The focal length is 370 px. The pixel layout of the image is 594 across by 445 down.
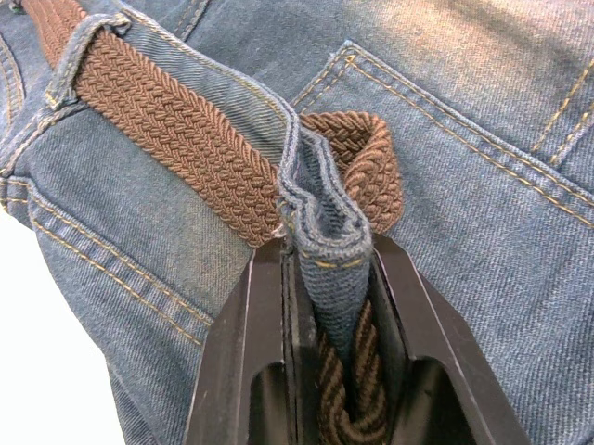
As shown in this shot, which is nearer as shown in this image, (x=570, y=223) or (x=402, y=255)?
(x=402, y=255)

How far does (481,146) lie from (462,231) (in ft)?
0.092

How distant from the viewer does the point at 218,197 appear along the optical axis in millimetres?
107

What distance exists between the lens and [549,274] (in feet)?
0.304

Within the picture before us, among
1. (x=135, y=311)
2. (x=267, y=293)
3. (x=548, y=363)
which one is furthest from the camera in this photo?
(x=135, y=311)

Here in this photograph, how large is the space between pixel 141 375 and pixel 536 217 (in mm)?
118

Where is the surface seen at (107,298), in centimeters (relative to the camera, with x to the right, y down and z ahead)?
(-5.5, 2.5, 10.5)

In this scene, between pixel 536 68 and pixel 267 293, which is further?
pixel 536 68

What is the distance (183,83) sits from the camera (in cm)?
12.0

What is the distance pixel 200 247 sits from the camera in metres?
0.110

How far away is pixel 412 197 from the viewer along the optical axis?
10.9 centimetres

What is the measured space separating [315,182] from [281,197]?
0.042ft

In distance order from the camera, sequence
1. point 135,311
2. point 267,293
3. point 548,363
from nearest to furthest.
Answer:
point 267,293 < point 548,363 < point 135,311

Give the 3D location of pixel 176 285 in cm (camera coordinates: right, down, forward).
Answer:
(-3.7, 2.2, 11.1)

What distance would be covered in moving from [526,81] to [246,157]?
8.9 centimetres

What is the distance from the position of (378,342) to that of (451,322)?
0.044ft

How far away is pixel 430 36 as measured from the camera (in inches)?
4.84

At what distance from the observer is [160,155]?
114 mm

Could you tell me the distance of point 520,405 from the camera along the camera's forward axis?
0.270 feet

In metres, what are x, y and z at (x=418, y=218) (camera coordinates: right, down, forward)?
(0.036, 0.001, 0.106)

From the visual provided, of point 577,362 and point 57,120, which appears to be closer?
point 577,362

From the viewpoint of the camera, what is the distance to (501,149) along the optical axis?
107mm

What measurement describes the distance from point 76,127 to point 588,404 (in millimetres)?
164
